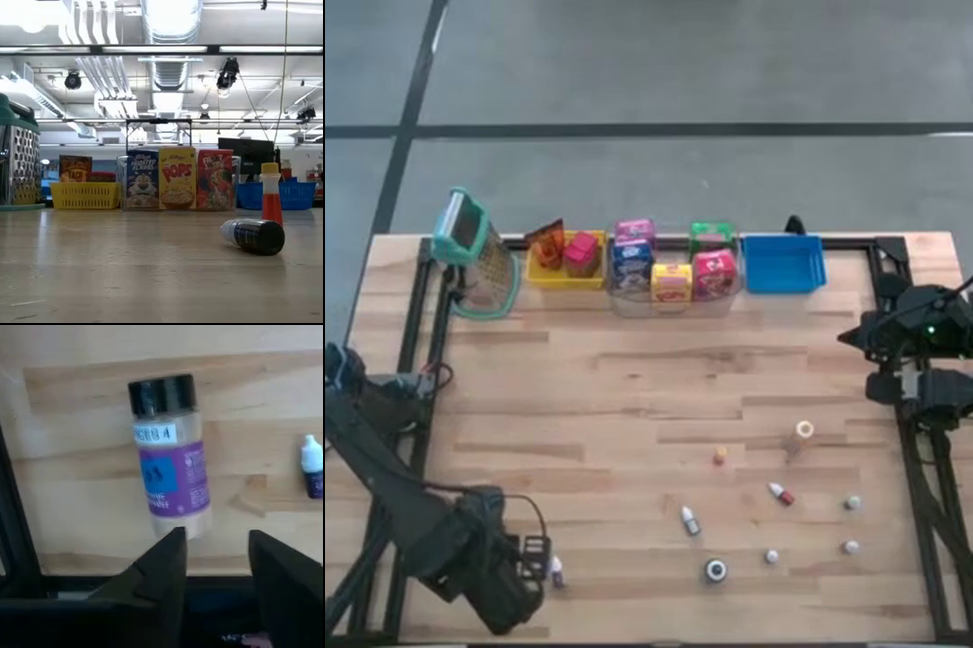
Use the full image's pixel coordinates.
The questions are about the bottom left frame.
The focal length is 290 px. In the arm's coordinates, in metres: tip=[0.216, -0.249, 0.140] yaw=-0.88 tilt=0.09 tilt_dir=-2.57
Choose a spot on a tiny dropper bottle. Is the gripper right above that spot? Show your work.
Tiny dropper bottle: at (314, 467)
Where the gripper would land: (206, 442)
Offset right in the image: about 0.079 m
Offset up in the image: about -0.012 m
Image right, in the arm's axes = (cos(yaw), sin(yaw)) = (cos(-0.88), sin(-0.88)) = (0.637, -0.771)
Image up, in the arm's axes = (-sin(yaw), cos(yaw)) = (0.771, 0.637)
Move = offset right * image right + offset up * image up = 0.079 * (0.637, -0.771) + (-0.012) * (0.771, 0.637) = (0.041, -0.069) m
Goal = tip + move = (0.216, -0.249) + (0.041, -0.069) = (0.257, -0.318) m
Length of the move = sqrt(0.041^2 + (-0.069)^2) = 0.080 m
Lined up (within 0.02 m)? 0.080 >= 0.02, so no
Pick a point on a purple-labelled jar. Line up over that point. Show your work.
Purple-labelled jar: at (167, 457)
Where the gripper would land: (206, 442)
Offset right in the image: about -0.027 m
Offset up in the image: about 0.002 m
Image right, in the arm's axes = (cos(yaw), sin(yaw)) = (cos(-0.88), sin(-0.88)) = (0.637, -0.771)
Image up, in the arm's axes = (-sin(yaw), cos(yaw)) = (0.771, 0.637)
Move = offset right * image right + offset up * image up = -0.027 * (0.637, -0.771) + 0.002 * (0.771, 0.637) = (-0.016, 0.022) m
Goal = tip + move = (0.216, -0.249) + (-0.016, 0.022) = (0.200, -0.227) m
Length of the move = sqrt((-0.016)^2 + 0.022^2) = 0.027 m
Lined up before moving (within 0.02 m)? 0.027 >= 0.02, so no
